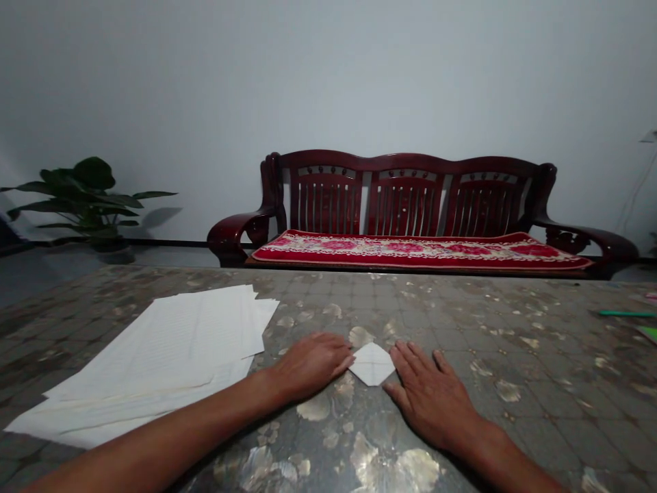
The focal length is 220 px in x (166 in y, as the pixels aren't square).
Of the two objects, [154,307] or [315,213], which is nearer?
[154,307]

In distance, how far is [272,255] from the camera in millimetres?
1052

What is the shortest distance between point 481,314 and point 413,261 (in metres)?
0.49

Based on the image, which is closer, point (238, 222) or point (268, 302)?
point (268, 302)

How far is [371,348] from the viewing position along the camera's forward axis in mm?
389

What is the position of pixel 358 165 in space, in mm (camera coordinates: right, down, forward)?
(179, -629, 1235)

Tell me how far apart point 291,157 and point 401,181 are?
0.69 meters

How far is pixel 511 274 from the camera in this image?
824mm

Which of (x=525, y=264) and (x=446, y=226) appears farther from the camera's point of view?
(x=446, y=226)

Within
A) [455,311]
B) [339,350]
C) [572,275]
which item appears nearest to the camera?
[339,350]

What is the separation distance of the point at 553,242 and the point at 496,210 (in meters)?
0.40

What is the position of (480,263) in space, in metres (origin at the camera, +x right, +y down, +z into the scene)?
(0.699, 0.102, 0.905)

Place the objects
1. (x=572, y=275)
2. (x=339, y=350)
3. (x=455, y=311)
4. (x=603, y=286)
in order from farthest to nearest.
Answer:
(x=572, y=275)
(x=603, y=286)
(x=455, y=311)
(x=339, y=350)

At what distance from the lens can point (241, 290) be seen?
59.2 centimetres

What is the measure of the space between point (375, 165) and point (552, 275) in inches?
44.93

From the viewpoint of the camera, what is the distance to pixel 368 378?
339 millimetres

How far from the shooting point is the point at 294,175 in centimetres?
136.7

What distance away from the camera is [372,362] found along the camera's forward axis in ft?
1.19

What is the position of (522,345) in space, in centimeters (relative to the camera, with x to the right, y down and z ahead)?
(37.7, 25.8, 37.3)

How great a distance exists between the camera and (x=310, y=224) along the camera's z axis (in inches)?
57.74

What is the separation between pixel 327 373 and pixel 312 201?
1250mm

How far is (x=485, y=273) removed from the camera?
0.83 metres

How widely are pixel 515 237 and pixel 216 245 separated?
169.7cm
